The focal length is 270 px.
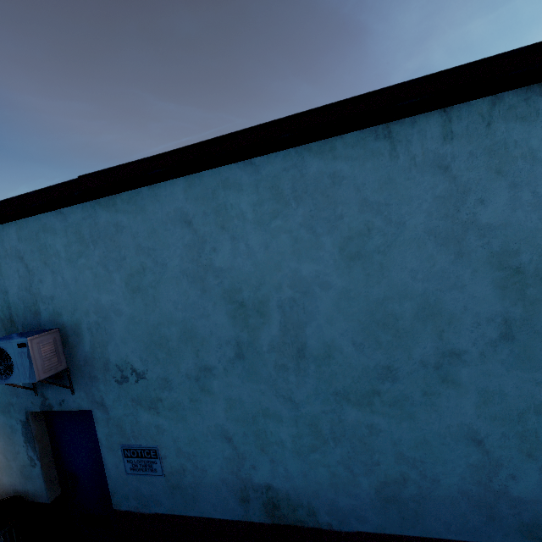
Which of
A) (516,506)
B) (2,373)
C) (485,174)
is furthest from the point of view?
(2,373)

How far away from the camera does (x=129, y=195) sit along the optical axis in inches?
122

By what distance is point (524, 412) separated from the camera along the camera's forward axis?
7.84ft

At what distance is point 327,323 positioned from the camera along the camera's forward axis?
8.91 feet

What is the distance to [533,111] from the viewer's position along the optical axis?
2.15 meters

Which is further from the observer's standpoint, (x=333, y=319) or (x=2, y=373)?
(x=2, y=373)

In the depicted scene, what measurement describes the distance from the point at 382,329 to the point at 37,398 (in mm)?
4639

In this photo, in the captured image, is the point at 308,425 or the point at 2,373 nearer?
the point at 308,425

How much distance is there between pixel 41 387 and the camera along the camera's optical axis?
3738 mm

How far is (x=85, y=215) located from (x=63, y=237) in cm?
45

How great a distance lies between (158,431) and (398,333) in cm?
304

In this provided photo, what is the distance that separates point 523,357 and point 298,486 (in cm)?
256

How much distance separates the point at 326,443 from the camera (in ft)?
9.35

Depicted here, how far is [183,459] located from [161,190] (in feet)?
10.5

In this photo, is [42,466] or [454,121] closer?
[454,121]

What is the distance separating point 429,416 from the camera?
8.46 feet

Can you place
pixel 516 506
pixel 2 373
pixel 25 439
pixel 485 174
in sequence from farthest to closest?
pixel 25 439
pixel 2 373
pixel 516 506
pixel 485 174

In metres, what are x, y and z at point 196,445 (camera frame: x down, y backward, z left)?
(2.09, -3.23, 0.88)

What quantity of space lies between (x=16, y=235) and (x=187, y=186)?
101 inches

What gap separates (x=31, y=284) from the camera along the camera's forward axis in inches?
141

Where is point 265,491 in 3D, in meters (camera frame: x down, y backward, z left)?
(2.51, -3.08, 0.06)

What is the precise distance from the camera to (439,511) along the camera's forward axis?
2.65m

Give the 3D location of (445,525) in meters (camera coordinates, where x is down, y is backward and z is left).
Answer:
(2.49, -2.65, -1.71)
